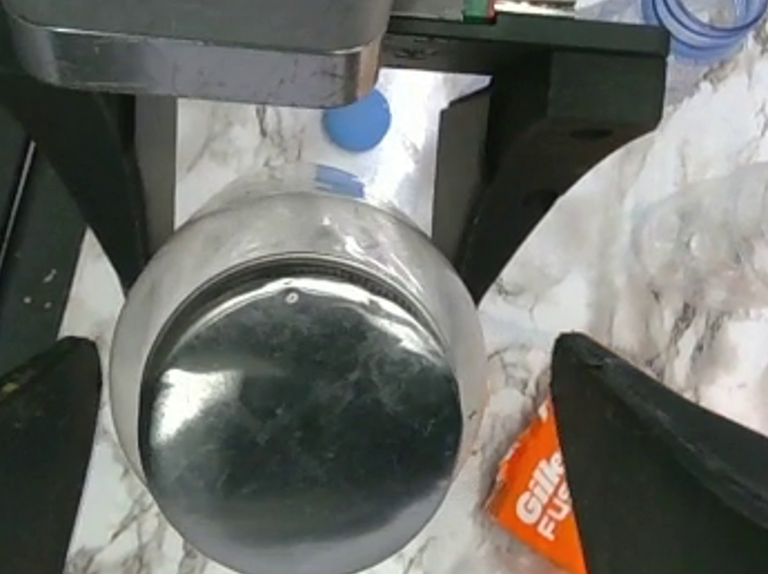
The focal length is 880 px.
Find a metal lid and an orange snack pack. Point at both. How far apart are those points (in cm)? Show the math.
Metal lid: at (299, 399), depth ≈ 13.8 cm
Orange snack pack: at (526, 503), depth ≈ 41.2 cm
Difference across the image ≈ 13.3 cm
Depth difference = 41.2 − 13.8 = 27.4 cm
Total distance = √(difference across the image² + depth difference²) = √(13.3² + 27.4²) = 30.5 cm
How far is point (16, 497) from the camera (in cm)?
11.5
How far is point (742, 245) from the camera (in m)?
0.36
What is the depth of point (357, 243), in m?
0.16
